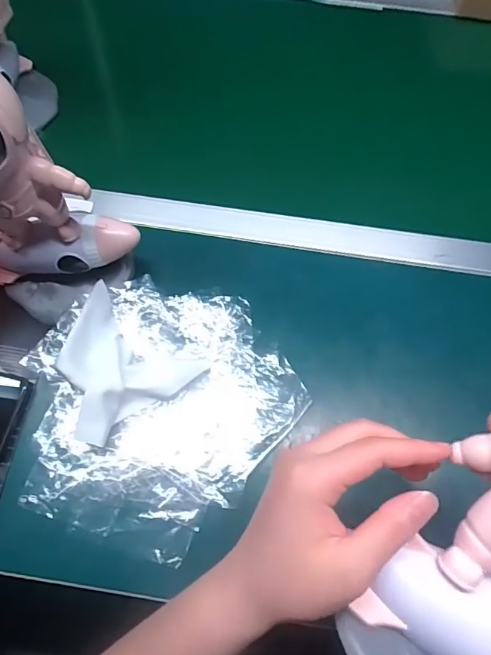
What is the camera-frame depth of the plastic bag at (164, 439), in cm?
40.1
